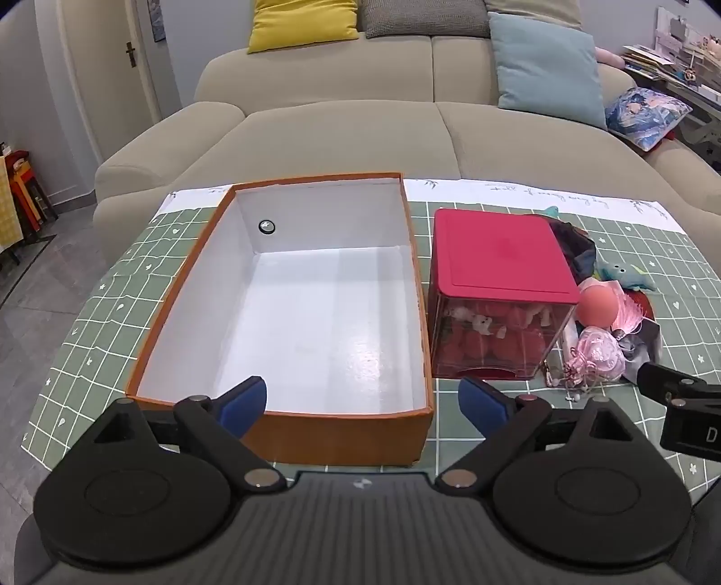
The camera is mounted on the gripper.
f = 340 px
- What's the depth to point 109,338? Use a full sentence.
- Along the camera's viewing axis, point 109,338 is 14.9 inches out.
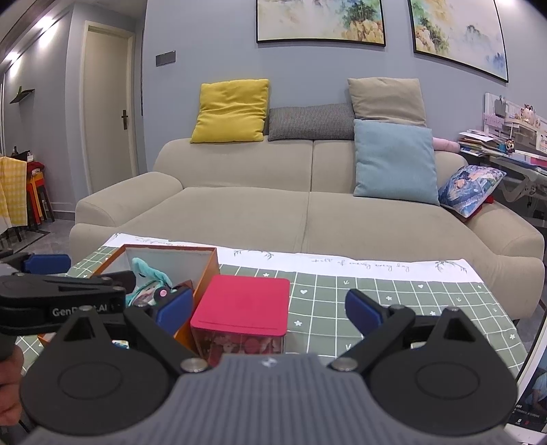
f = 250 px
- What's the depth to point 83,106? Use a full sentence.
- Along the camera's viewing axis, point 83,106 is 72.7 inches out.
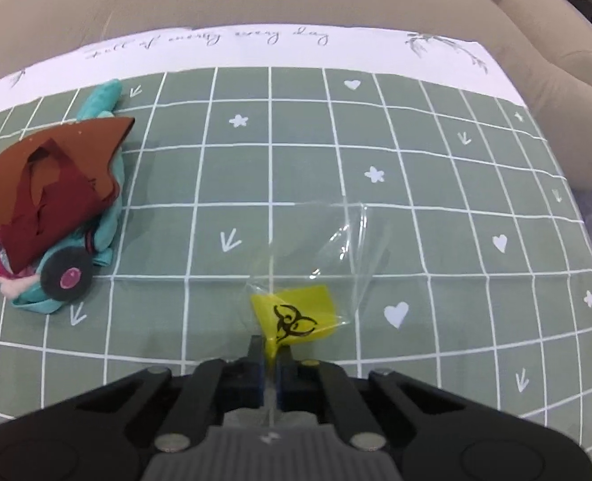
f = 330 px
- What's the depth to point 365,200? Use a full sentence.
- Along the camera's viewing axis, point 365,200 is 8.4 inches out.
